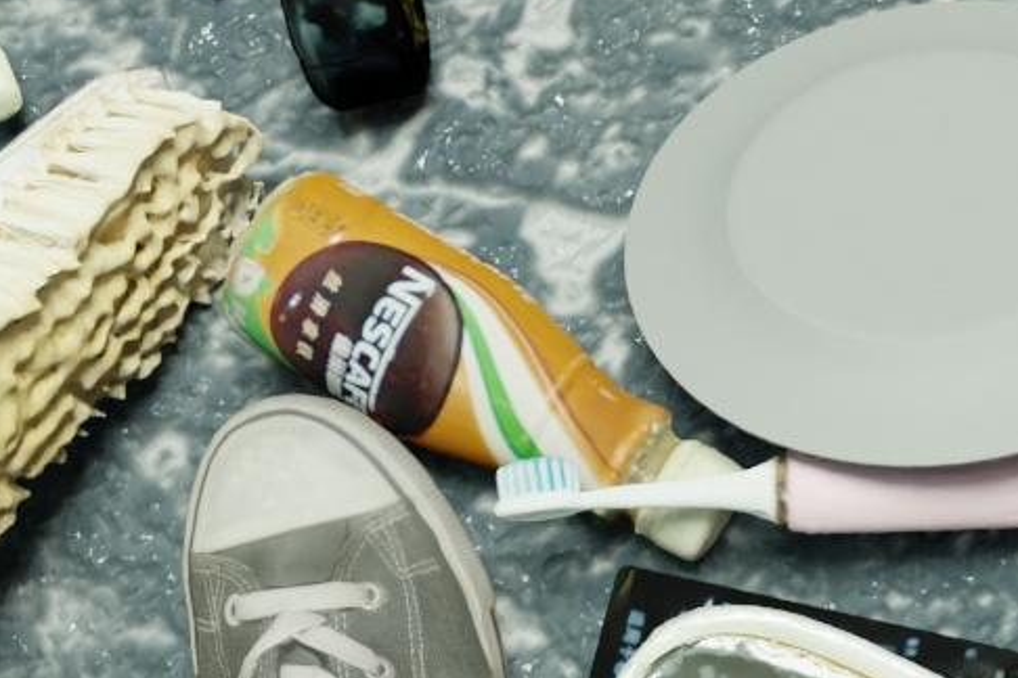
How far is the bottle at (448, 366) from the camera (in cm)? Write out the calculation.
Opposite edges: (243, 234), (726, 518)
True size ~ 16.9 cm
Size in pixels = sqrt((726 - 243)**2 + (518 - 234)**2) = 560 px
Focal length ~ 1920 px
Distance = focal length * true size / size in pixels = 1920 * 16.9 / 560 = 57.9 cm
